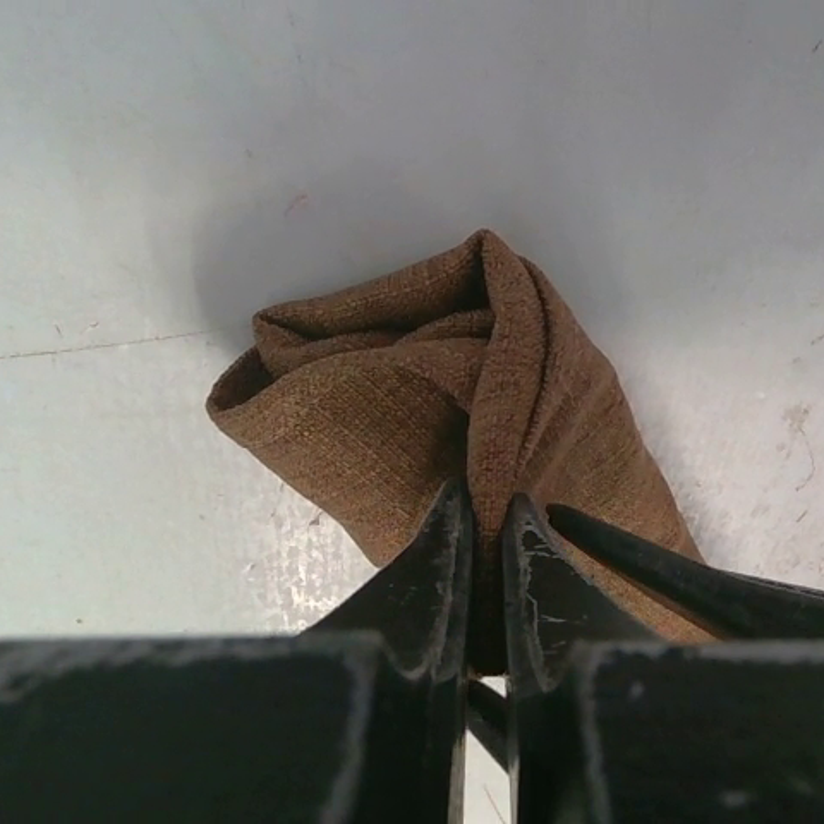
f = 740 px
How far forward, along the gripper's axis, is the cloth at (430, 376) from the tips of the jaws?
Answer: 0.5 in
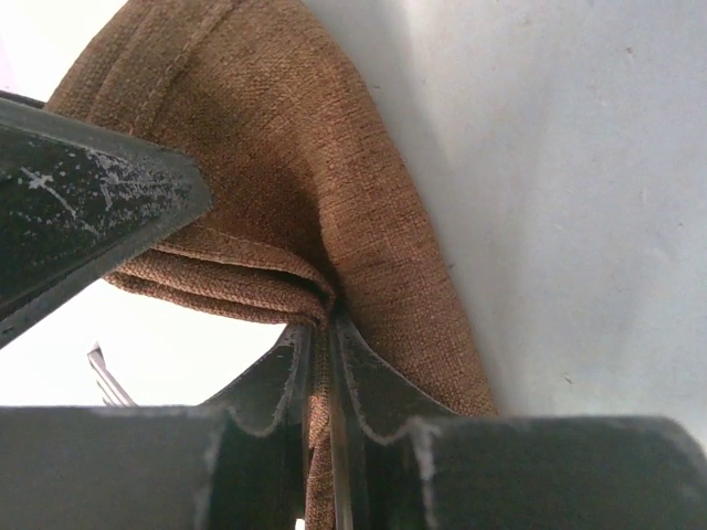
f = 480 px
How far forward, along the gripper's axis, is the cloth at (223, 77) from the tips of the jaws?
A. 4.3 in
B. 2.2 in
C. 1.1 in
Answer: C
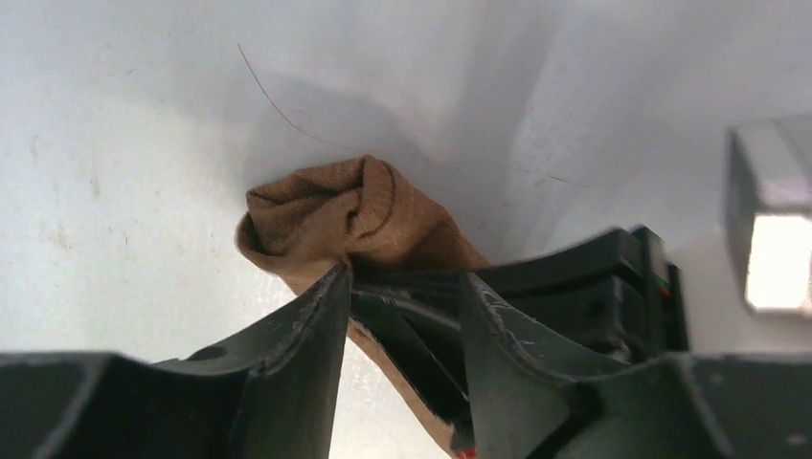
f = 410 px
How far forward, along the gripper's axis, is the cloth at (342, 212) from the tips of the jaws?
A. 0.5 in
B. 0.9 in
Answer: B
